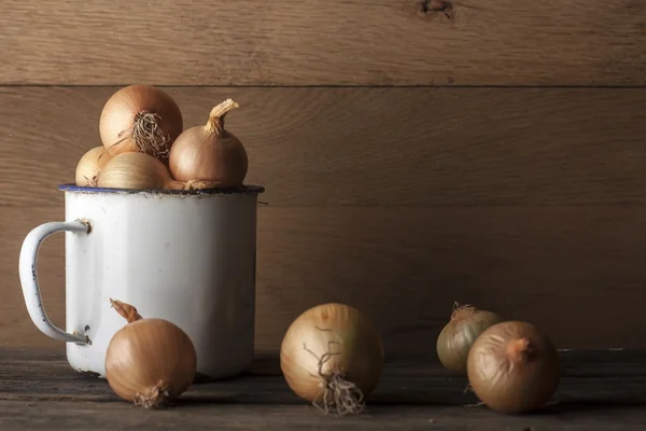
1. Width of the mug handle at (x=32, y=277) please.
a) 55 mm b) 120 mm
a) 55 mm
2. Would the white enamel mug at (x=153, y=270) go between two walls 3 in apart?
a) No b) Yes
a) No
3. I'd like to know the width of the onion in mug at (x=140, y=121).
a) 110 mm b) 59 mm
b) 59 mm
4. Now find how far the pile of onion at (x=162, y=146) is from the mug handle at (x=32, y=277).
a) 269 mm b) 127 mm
b) 127 mm
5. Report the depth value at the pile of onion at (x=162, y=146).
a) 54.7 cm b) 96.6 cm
b) 96.6 cm
